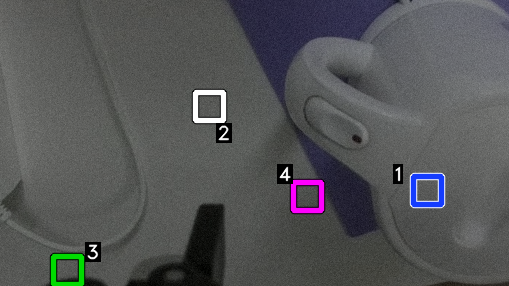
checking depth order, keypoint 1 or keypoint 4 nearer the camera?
Keypoint 1.

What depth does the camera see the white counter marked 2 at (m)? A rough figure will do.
0.47 meters from the camera.

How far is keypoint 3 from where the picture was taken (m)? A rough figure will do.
It's roughly 0.57 meters from the lens.

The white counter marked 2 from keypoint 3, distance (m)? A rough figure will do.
Just about 0.25 meters.

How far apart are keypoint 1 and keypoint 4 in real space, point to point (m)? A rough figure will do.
The distance is about 0.23 meters.

